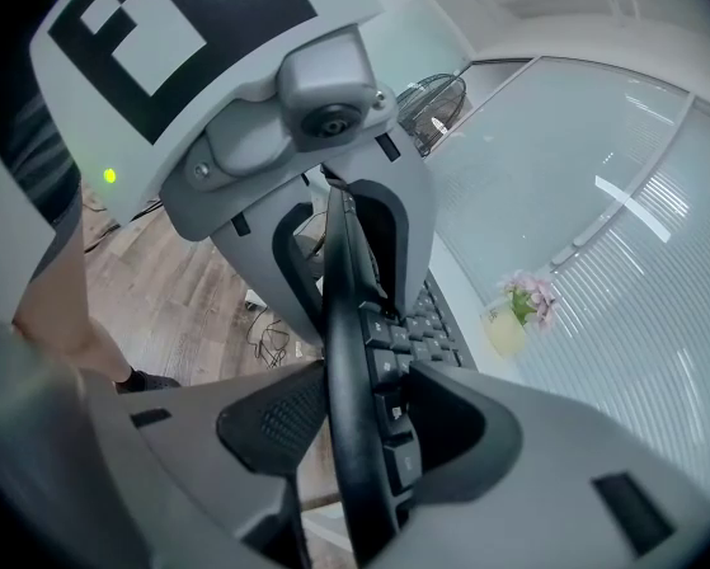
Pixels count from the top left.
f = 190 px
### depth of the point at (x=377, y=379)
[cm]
8.2 centimetres

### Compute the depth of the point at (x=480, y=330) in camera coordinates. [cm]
38.6 centimetres

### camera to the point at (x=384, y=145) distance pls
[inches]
3.6 inches

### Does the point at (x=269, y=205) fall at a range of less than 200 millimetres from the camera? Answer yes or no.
yes

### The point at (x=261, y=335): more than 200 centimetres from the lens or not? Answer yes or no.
no

